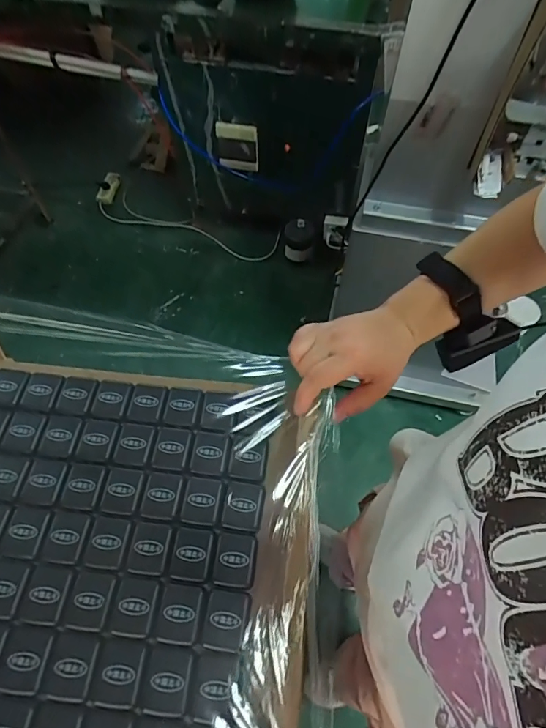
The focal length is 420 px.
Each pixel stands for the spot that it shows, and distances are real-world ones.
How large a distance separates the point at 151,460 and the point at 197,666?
0.573ft

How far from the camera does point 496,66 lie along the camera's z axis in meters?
0.695

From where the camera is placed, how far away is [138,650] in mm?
338

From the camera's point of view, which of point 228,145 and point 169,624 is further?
point 228,145

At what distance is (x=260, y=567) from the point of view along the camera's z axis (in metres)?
0.371

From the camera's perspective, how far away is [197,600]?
1.167 feet

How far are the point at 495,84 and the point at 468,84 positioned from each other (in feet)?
0.193

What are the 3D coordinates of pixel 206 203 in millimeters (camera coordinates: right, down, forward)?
(-253, -603, 1593)

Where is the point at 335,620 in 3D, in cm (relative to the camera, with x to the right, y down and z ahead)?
(15.7, 64.3, 105.8)

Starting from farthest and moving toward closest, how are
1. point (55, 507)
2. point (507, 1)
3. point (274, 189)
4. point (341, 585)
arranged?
point (274, 189) → point (341, 585) → point (507, 1) → point (55, 507)

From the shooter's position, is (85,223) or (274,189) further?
(85,223)

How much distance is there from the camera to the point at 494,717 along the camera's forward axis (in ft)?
0.593

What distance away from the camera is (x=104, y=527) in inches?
15.02

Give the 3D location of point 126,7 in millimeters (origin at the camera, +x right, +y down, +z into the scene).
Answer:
(-378, -922, 1094)

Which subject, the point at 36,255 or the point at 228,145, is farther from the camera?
the point at 36,255

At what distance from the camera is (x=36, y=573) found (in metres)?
0.363

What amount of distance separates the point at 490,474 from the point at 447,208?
2.674 feet

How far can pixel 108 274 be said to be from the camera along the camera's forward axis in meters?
1.730

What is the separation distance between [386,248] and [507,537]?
127.3cm

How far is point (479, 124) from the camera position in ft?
2.371

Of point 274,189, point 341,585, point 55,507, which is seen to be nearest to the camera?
point 55,507

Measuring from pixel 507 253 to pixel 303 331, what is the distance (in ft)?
0.622

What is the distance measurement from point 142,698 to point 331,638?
86.4 cm
